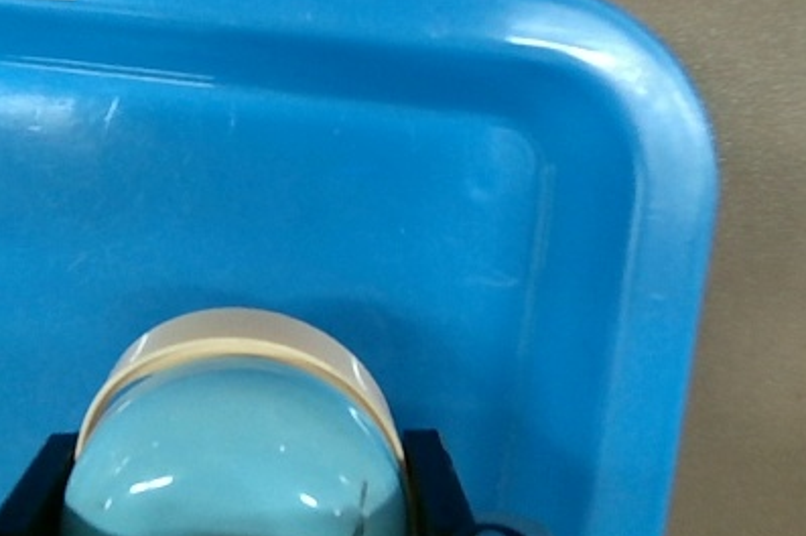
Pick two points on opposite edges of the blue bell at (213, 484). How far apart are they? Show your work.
Actual size ~ 5.5 cm
Edges: (68, 484), (407, 484)
Size in pixels = 407 - 68 = 339 px
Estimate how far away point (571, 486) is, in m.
0.150
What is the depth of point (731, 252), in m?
0.166
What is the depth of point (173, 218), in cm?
17.8
